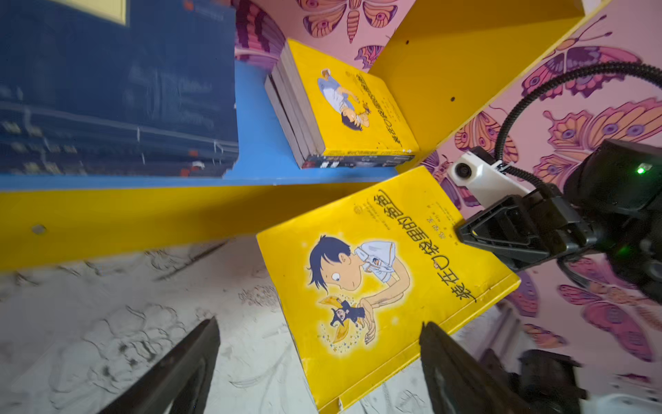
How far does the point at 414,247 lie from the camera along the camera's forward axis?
235 millimetres

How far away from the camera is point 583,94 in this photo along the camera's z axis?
503 millimetres

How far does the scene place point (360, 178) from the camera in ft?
1.15

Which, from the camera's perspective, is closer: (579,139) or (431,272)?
(431,272)

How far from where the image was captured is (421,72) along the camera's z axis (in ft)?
1.22

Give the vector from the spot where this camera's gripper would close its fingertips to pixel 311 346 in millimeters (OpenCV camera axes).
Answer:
(-4, 55, 88)

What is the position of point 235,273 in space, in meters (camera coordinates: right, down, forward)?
(-0.118, 0.094, 0.332)

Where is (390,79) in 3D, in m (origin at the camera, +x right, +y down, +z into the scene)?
(0.130, -0.206, 0.416)

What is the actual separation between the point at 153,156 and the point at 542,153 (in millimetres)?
775

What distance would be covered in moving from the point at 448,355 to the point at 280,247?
16.4cm

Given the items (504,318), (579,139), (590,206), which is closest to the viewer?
(590,206)

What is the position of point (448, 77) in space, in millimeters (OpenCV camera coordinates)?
(191, -170, 339)

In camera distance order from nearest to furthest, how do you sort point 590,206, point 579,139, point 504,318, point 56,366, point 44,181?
1. point 44,181
2. point 56,366
3. point 590,206
4. point 579,139
5. point 504,318

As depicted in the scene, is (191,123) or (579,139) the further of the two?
(579,139)

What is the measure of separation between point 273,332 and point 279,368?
40mm

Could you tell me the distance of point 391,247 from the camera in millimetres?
232

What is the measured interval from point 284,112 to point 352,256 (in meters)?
0.20

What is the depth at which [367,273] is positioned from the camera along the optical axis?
0.711ft

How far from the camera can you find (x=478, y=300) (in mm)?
214

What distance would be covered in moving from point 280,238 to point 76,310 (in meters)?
0.22

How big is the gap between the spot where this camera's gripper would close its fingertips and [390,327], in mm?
128

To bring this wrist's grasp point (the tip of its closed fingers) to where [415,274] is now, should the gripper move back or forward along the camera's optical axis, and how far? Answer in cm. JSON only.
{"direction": "forward", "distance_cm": 12.7}

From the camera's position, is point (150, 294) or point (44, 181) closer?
point (44, 181)

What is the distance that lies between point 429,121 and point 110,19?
0.38 meters

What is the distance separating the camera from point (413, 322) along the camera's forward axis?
7.84 inches

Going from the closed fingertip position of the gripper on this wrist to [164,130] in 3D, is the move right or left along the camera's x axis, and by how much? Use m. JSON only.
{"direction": "left", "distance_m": 0.112}

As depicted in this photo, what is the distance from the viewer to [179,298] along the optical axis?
28.5 centimetres
